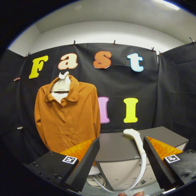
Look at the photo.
Please identify which of point [141, 99] and the brown-orange shirt at [67, 117] is nearest the camera. Answer in a sentence. Pretty sure it's the brown-orange shirt at [67, 117].
Please compare point [158, 48] and point [83, 107] and say which is nearer to the camera. Tell me briefly. Looks like point [83, 107].
The brown-orange shirt at [67, 117] is how far from point [64, 117]? Tell me briefly. approx 19 mm
Looking at this photo, what's the depth of point [139, 119]? Tell me briefly. About 924 mm.
Which is closest to the camera between point [126, 57] and point [64, 117]? Tell me briefly. Closer: point [64, 117]
What distance is point [64, 82] from the camera at? Answer in a sentence. It's 517 mm away.
What distance is there between point [139, 119] and point [64, 82]? Tell me briefly. Around 892 mm, point to point.
